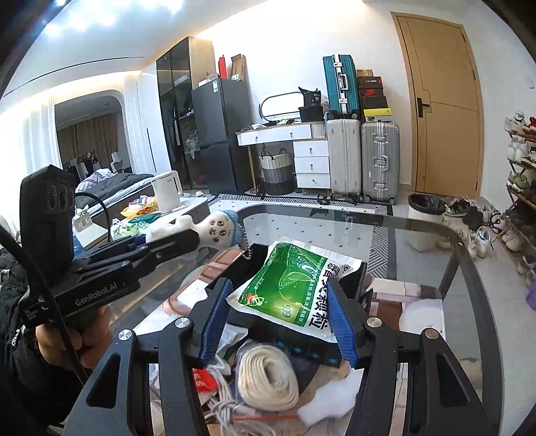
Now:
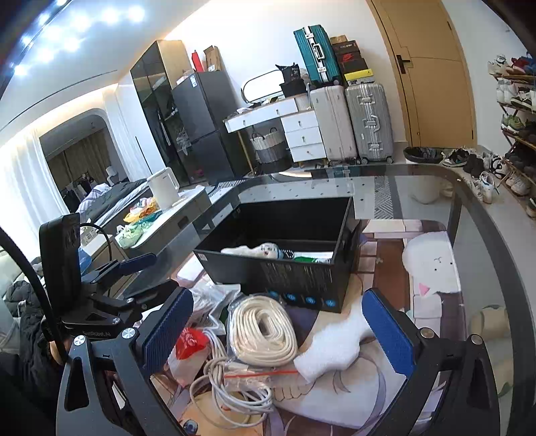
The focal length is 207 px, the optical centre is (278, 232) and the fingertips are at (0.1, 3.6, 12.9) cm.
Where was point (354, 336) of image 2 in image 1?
[351, 392]
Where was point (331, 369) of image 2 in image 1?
[328, 418]
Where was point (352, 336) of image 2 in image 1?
[349, 392]
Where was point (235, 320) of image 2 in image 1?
[244, 365]
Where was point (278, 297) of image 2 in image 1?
[284, 348]
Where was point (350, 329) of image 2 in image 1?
[348, 385]
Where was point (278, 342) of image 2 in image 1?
[283, 390]
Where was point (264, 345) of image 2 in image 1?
[270, 392]
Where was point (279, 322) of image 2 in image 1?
[284, 372]
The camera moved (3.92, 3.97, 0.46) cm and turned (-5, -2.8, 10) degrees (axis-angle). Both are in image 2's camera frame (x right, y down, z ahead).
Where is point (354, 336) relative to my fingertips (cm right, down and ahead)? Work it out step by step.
In image 1: (351, 392)
Lens distortion: too large to triangulate
Estimated depth ≈ 14.6 cm
Right of the camera ≈ 6.3 cm
Down from the camera ≈ 8.6 cm
From the fingertips = (right, down, depth) − fingertips = (6.3, 8.6, 14.6) − (0.1, 3.6, 12.9) = (6.2, 5.0, 1.7) cm
Between the fingers? no
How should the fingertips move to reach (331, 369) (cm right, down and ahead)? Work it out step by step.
In image 1: (328, 418)
Lens distortion: too large to triangulate
Estimated depth ≈ 13.5 cm
Right of the camera ≈ 4.3 cm
Down from the camera ≈ 11.0 cm
From the fingertips = (right, down, depth) − fingertips = (4.3, 11.0, 13.5) − (0.1, 3.6, 12.9) = (4.2, 7.4, 0.6) cm
Between the fingers? no
